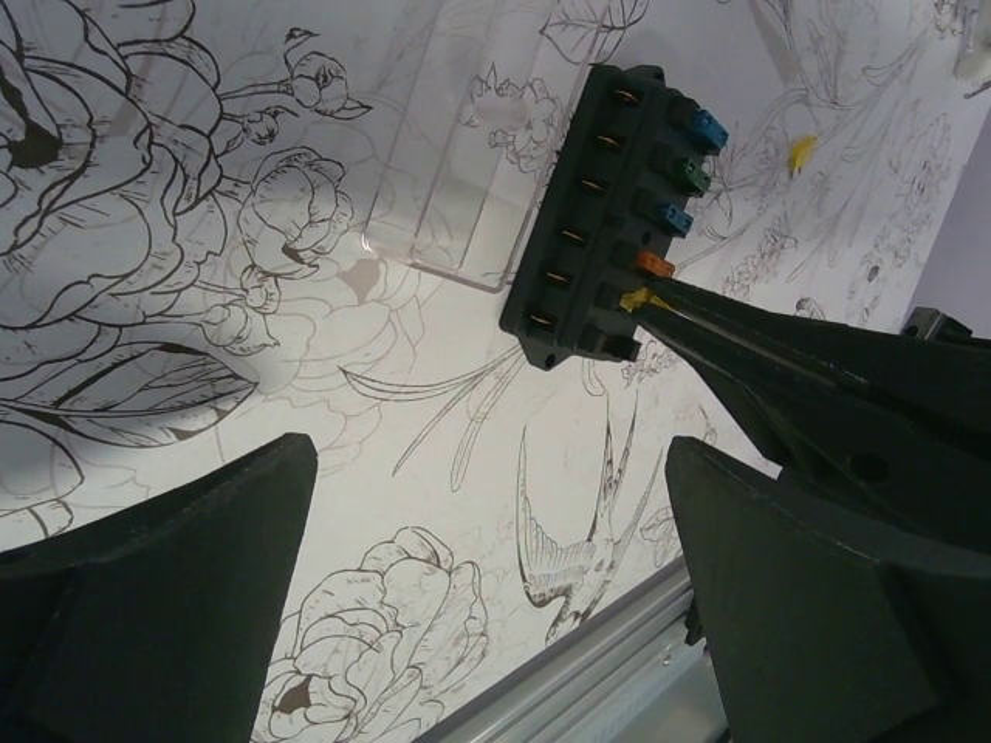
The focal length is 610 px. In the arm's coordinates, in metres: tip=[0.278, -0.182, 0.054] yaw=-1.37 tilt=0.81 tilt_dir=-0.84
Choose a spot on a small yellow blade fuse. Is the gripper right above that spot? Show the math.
Small yellow blade fuse: at (802, 147)
Where the gripper would land: (362, 374)
Gap right in the picture ≈ 0.275 m
Gap up in the picture ≈ 0.039 m
Picture right, in the arm's axes = (cos(yaw), sin(yaw)) = (cos(-1.37), sin(-1.37)) = (0.199, -0.980)
Picture up, in the arm's axes = (-sin(yaw), cos(yaw)) = (0.980, 0.199)
Move = gap right × picture right + gap up × picture up = 0.275 × (0.199, -0.980) + 0.039 × (0.980, 0.199) = (0.093, -0.262) m
Target = tip + move = (0.278, -0.182) + (0.093, -0.262) = (0.371, -0.444) m
Distance to move = √(0.093² + (-0.262)²) = 0.278 m
Lined up (within 0.02 m)? 0.278 ≥ 0.02, so no
